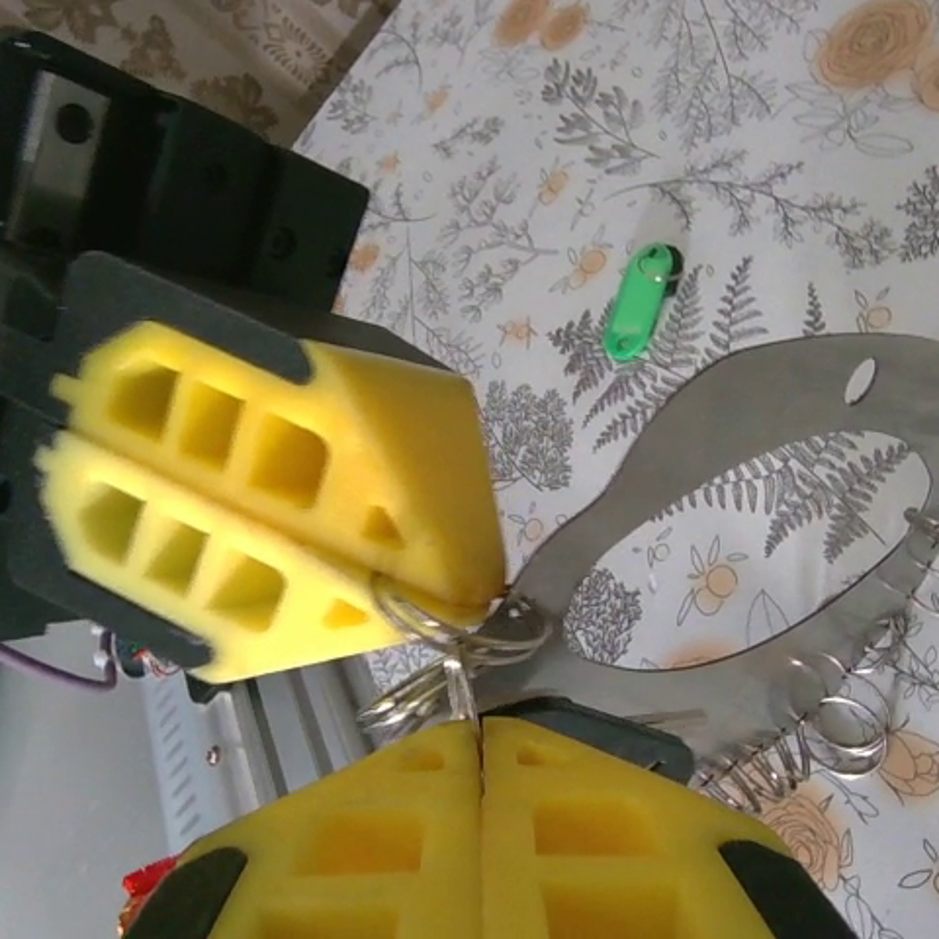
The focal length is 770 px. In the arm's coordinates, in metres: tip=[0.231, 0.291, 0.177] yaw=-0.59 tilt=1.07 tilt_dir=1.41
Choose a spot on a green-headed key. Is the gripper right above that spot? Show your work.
Green-headed key: pixel (632, 304)
Going straight down, the gripper lands at: (842, 810)
Error right in the picture ≈ -0.034 m
Error up in the picture ≈ 0.188 m
Picture right, in the arm's axes = (cos(yaw), sin(yaw)) = (cos(-0.59), sin(-0.59)) = (0.831, -0.556)
Picture up, in the arm's axes = (-sin(yaw), cos(yaw)) = (0.556, 0.831)
Move = error right × picture right + error up × picture up = -0.034 × (0.831, -0.556) + 0.188 × (0.556, 0.831) = (0.076, 0.175) m
Target = tip + move = (0.231, 0.291) + (0.076, 0.175) = (0.307, 0.466) m
Length of the move = √(0.076² + 0.175²) = 0.191 m
Lined up (within 0.02 m)? 0.191 ≥ 0.02, so no
